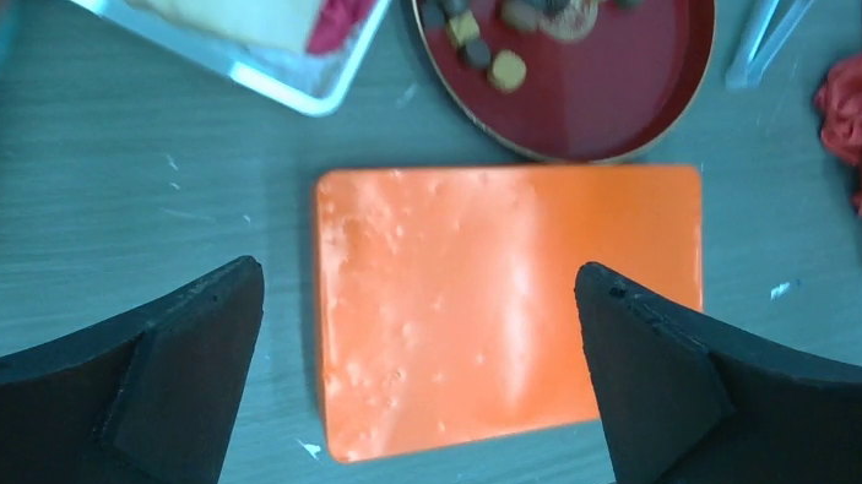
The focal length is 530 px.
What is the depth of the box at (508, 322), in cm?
38.9
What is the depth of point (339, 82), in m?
0.336
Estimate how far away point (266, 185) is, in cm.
40.3
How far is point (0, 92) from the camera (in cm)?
35.2
